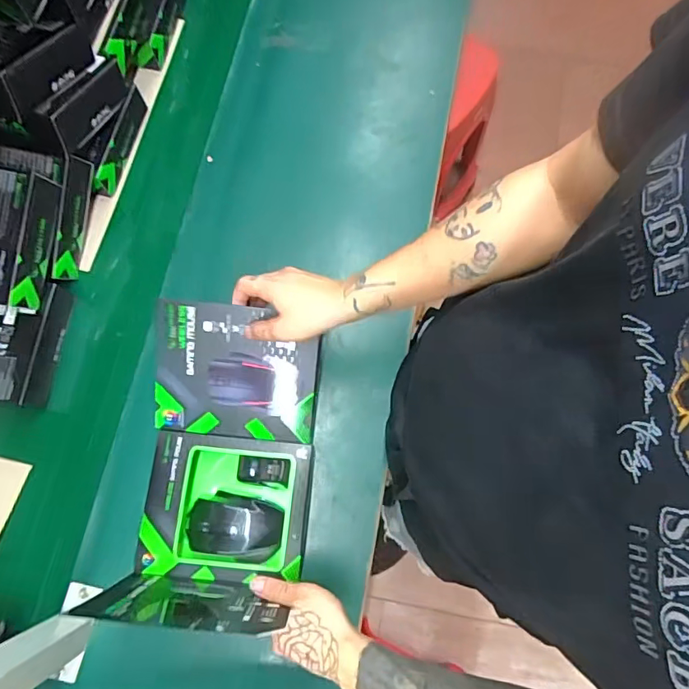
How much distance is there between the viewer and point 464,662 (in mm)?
1190

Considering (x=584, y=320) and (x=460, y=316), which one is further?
(x=460, y=316)

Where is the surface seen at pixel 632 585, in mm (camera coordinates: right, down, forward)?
(126, 106, 216)

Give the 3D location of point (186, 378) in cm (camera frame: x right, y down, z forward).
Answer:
(-17.9, 3.9, 55.9)

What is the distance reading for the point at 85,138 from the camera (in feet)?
2.041

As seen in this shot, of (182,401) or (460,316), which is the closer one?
(460,316)

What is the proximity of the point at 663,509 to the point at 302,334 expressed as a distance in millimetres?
346

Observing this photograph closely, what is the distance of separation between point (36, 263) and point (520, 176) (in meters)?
0.546

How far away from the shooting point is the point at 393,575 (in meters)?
1.247

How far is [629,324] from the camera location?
0.802 feet

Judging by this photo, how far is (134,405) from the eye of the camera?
64.8 centimetres

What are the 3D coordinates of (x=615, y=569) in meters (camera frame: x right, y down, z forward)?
(0.125, 0.104, 0.228)

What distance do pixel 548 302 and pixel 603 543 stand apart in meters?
0.144

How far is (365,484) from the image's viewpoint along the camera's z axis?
2.107 feet

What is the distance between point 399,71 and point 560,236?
1.658 feet

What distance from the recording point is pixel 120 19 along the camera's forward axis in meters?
0.663

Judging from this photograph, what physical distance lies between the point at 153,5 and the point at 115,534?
29.00 inches

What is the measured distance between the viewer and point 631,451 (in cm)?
23.5

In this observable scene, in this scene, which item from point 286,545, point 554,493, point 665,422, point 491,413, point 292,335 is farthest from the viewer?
point 286,545

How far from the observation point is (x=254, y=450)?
1.899ft

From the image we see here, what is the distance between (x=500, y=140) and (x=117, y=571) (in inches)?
65.76

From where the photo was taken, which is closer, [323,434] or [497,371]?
[497,371]

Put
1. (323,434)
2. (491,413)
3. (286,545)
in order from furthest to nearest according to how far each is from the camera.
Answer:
1. (323,434)
2. (286,545)
3. (491,413)
